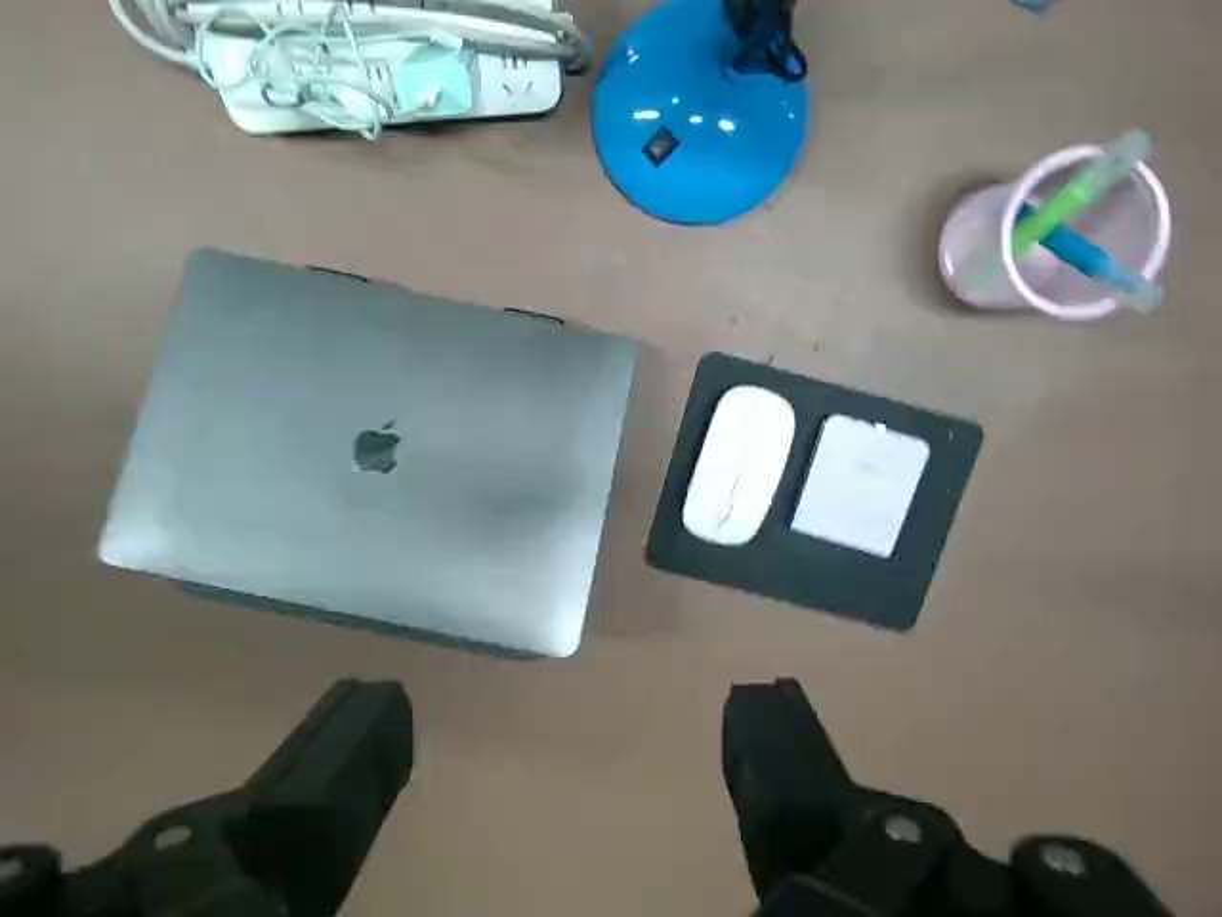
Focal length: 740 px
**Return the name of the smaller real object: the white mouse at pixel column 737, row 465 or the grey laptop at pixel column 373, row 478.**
The white mouse

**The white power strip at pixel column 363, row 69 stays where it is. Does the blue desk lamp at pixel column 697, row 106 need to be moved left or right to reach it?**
Left

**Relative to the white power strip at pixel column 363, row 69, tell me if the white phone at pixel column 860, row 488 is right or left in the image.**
Right

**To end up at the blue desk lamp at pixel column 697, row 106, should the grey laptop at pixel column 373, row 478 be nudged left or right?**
Right

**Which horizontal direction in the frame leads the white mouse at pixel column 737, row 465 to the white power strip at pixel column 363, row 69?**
Left

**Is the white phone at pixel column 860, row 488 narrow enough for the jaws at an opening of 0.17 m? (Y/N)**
Y

